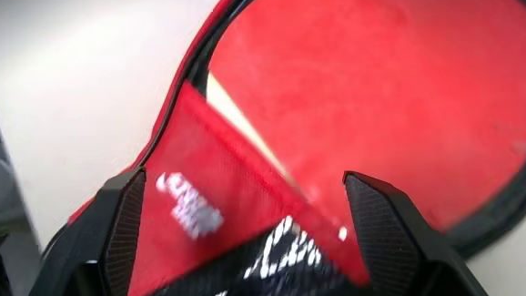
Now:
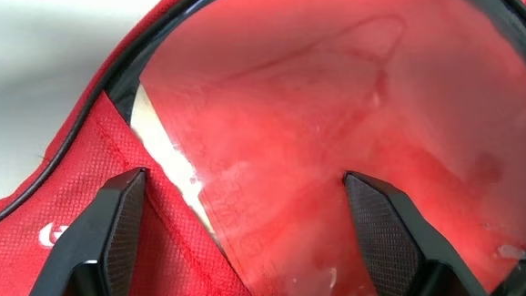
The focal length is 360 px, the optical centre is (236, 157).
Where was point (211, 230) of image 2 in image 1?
[277, 164]
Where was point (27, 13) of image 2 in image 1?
[124, 39]
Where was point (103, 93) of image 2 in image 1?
[185, 81]
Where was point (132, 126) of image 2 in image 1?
[208, 100]
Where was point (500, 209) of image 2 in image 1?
[511, 114]
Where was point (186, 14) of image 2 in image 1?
[234, 16]
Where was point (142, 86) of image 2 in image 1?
[211, 72]
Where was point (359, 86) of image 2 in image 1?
[374, 40]
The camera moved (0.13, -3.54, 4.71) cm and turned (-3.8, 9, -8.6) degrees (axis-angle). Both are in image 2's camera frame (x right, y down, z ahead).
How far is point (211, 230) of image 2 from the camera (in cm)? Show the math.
Same point in image 1: (277, 164)
Lens distortion: small
With the camera's turn undone = (277, 164) rotated by (3.8, -9, 8.6) degrees = (221, 142)
Shift in y = 142 - 230 = -88 px
Pixels from centre = 142 - 157 = -15 px
Depth = (focal length * move down - pixels from centre * move ahead) / shift = (360 * (-3.54) - (-15) * 4.71) / (-88) = (-1274.4 - (-70.65)) / (-88) = -1203.75 / (-88) = 13.7 cm
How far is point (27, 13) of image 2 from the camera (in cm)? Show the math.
Same point in image 1: (124, 39)
Lens distortion: small
With the camera's turn undone = (124, 39) rotated by (3.8, -9, 8.6) degrees = (78, -18)
Shift in x = 78 - 27 = 51 px
Pixels from centre = 78 - 236 = -158 px
Depth = (focal length * move right - pixels from centre * move ahead) / shift = (360 * 0.13 - (-158) * 4.71) / 51 = (46.8 - (-744.18)) / 51 = 790.98 / 51 = 15.5 cm
